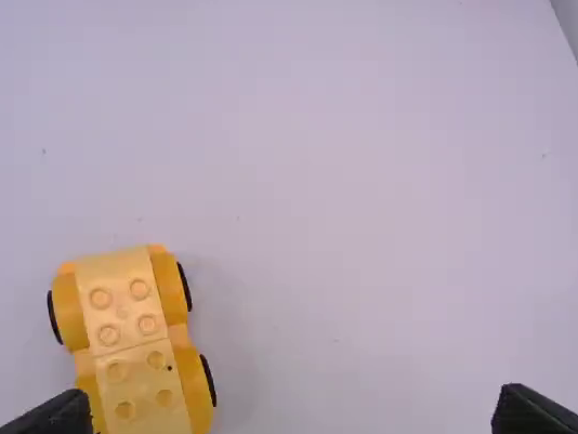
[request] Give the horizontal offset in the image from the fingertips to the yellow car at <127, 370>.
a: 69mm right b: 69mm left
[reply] b: 69mm left
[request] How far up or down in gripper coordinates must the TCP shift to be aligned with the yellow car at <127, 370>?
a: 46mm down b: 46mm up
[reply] a: 46mm down
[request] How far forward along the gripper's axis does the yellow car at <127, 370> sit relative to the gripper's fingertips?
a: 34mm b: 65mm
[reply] b: 65mm
